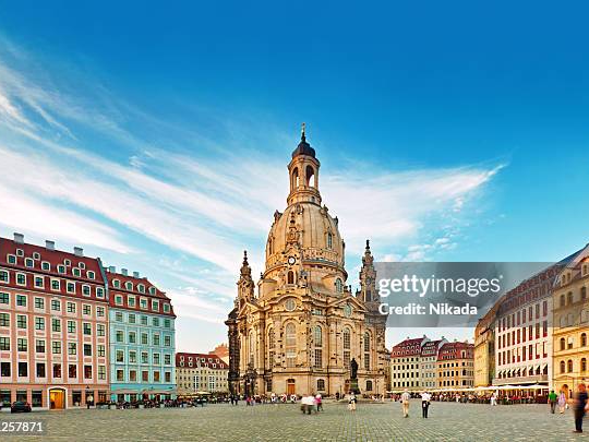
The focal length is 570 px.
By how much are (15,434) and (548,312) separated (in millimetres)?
61472

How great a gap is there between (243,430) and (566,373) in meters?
50.2

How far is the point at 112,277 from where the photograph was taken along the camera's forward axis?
262ft

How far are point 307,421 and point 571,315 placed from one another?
138ft

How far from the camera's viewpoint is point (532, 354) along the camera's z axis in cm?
7398

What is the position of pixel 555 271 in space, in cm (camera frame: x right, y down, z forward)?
(3146, 603, 6791)

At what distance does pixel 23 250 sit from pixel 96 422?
41310mm

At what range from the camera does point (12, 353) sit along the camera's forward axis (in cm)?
6456

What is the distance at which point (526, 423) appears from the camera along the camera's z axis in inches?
1136

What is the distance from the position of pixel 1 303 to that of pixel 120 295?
16668mm

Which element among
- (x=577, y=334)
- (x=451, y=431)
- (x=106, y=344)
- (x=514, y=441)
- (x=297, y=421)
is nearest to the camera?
(x=514, y=441)

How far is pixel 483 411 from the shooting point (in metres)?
45.0

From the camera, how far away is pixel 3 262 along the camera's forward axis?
2595 inches

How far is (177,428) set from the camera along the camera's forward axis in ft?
94.5

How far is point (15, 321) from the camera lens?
215ft

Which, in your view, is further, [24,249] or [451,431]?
[24,249]

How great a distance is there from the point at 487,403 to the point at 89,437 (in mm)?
60866

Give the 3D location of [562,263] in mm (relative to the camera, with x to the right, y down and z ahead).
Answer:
(33159, 5260, 69811)

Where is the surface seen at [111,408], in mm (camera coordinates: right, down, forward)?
(-21426, 22007, 67178)

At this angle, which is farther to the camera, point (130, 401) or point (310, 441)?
point (130, 401)

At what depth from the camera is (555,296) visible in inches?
2610

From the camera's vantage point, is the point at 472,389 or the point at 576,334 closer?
the point at 576,334

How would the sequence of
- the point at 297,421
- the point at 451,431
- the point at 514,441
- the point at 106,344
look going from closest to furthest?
the point at 514,441 < the point at 451,431 < the point at 297,421 < the point at 106,344
